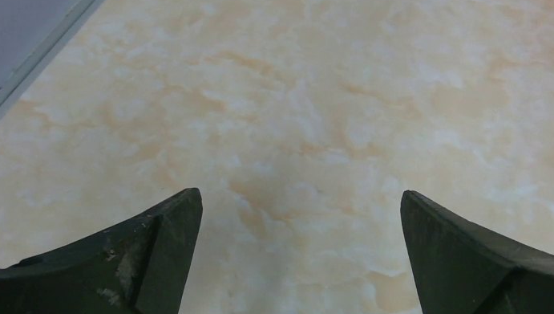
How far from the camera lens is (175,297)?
0.123 metres

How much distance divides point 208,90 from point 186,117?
0.101 ft

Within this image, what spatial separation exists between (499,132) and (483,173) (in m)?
0.046

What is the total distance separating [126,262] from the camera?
0.089 m

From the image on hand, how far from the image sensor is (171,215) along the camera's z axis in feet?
0.390

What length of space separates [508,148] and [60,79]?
0.386 metres

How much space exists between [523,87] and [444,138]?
0.108m

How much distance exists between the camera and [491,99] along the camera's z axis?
1.014 ft

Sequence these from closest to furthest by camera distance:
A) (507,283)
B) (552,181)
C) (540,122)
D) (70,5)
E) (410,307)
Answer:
(507,283) < (410,307) < (552,181) < (540,122) < (70,5)

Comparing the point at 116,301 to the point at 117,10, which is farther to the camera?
the point at 117,10

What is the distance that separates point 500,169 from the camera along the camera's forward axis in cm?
28.3

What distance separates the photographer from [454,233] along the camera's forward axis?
0.094 meters

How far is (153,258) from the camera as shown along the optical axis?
4.13 inches

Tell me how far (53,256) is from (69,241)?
0.193 metres

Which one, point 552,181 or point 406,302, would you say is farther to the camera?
point 552,181

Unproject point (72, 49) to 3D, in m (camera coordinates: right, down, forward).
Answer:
(-0.174, -0.092, 0.304)

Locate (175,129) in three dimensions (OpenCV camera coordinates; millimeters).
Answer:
(-80, -22, 281)

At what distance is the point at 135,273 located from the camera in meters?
0.094

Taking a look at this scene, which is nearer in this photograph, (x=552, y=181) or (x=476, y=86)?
(x=552, y=181)

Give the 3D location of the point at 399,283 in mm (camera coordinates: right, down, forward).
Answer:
(89, 91, 246)

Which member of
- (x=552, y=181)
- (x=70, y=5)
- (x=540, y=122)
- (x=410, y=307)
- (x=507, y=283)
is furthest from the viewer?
(x=70, y=5)

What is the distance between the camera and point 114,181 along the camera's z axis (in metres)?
0.264

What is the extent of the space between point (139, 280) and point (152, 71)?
0.785 ft
